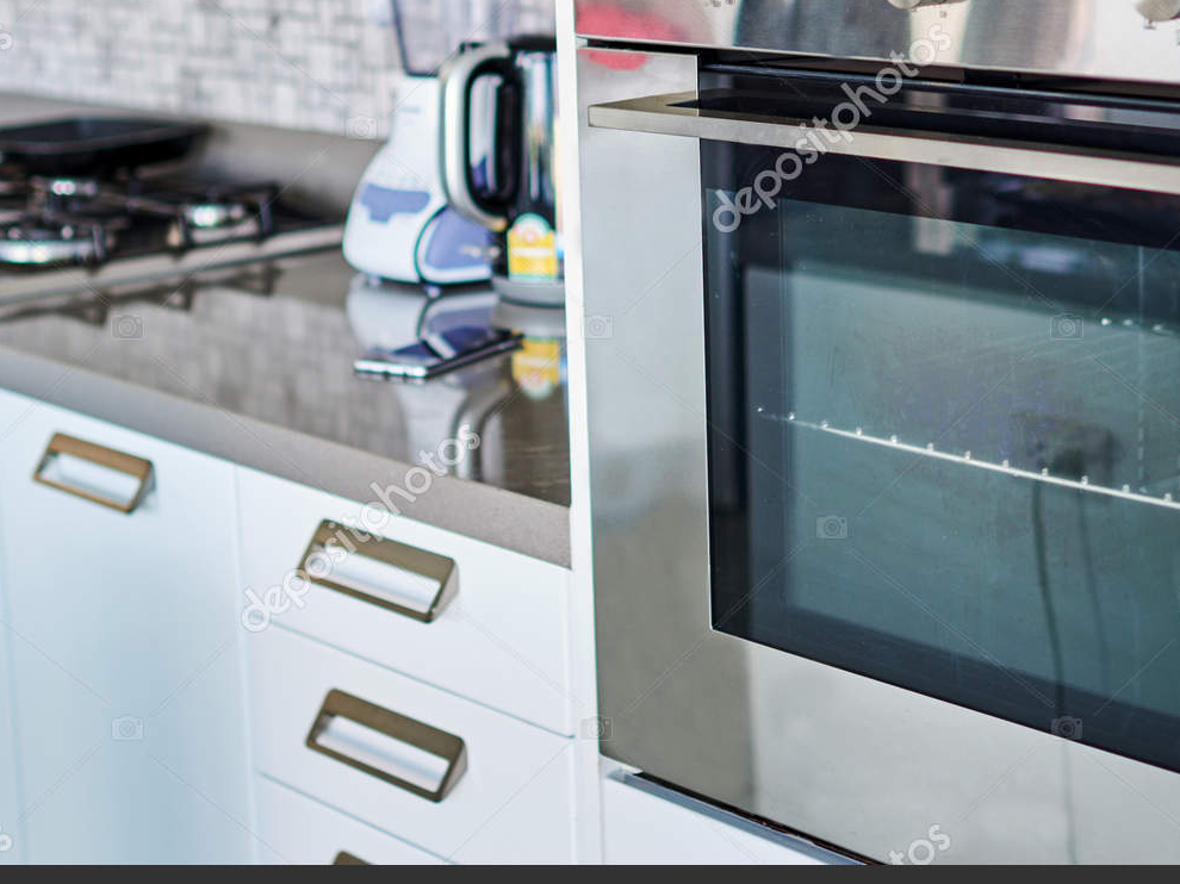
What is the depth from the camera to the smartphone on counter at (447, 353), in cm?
179.9
